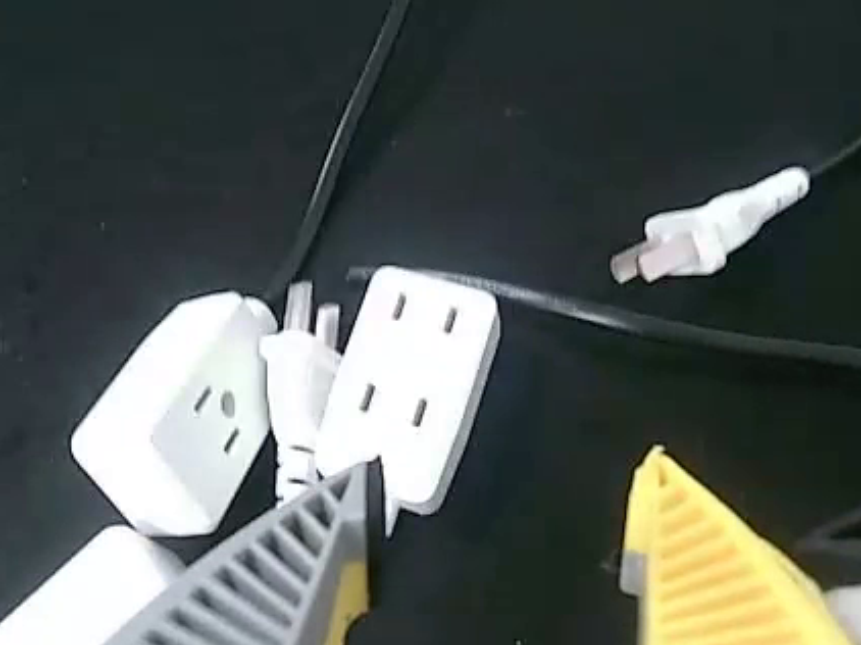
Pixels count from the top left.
I need the width of the single outlet. Report lengths in cm. 3.3 cm.
I want to know how far the white multi-outlet block is from the camera. Report lengths in cm. 20.0 cm.
From the white multi-outlet block located at column 409, row 374, how far is the plug located at column 292, row 374 in cm? 2.6 cm.
